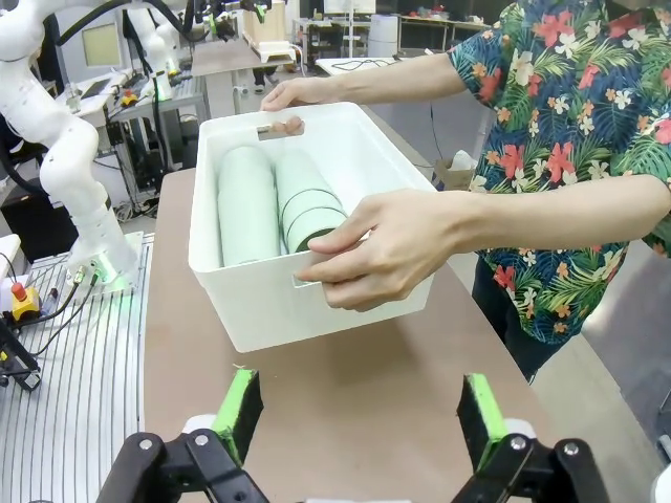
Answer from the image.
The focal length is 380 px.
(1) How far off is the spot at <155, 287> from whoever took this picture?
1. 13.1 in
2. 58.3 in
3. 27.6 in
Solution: 3
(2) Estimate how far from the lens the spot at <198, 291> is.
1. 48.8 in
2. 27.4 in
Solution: 2
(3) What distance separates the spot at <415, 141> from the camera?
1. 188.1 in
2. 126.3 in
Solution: 2
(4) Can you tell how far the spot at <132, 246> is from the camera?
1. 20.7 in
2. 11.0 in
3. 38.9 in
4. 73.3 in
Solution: 3
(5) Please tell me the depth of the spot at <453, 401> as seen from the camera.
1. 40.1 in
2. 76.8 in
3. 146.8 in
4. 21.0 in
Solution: 4
